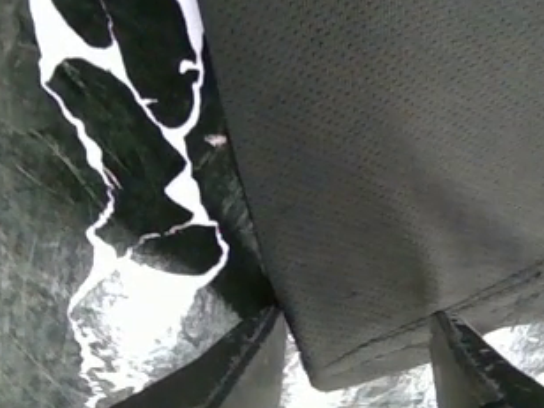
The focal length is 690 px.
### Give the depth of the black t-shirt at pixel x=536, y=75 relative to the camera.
about 126 mm

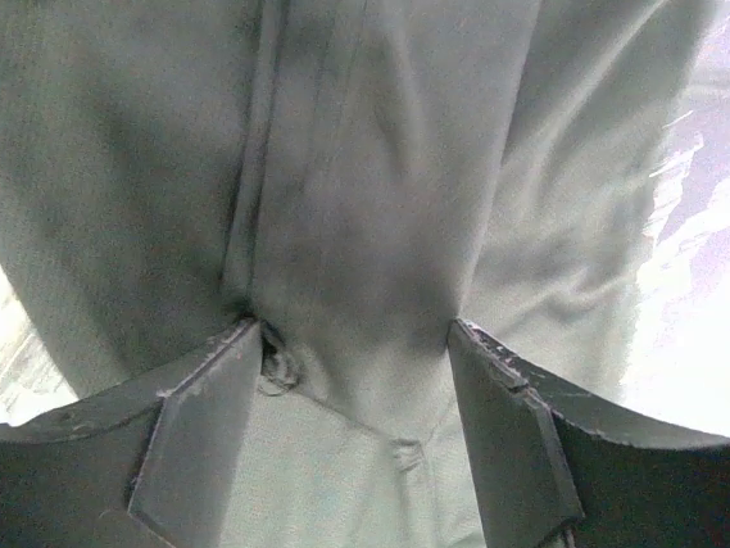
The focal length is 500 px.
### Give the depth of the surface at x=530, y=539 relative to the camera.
about 84 mm

